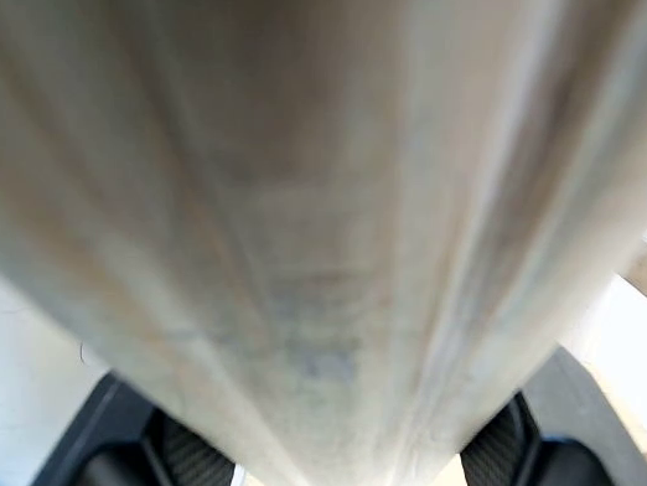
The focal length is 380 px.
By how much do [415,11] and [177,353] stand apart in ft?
0.175

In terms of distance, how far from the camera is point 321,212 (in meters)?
0.046

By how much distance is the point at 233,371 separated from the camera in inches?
2.33

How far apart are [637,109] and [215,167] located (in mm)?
48

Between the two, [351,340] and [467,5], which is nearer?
[467,5]

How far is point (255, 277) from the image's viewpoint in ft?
0.166

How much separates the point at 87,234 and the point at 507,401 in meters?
0.066

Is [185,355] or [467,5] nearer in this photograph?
[467,5]

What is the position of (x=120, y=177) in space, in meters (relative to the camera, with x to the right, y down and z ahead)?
(-0.023, -0.007, 0.043)

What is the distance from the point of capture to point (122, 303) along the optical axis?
53 millimetres

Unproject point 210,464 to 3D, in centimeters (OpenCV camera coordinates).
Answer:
(-2.1, 4.0, 6.9)

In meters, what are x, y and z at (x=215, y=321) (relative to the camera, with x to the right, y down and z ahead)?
(-0.015, 0.011, 0.054)

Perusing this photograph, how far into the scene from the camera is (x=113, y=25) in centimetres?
3.7

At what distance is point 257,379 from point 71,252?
0.032 meters

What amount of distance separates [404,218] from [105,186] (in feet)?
0.115

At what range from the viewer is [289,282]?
0.051 metres

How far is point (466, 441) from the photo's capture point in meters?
0.069

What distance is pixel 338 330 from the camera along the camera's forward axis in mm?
55

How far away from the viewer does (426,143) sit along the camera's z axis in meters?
0.042
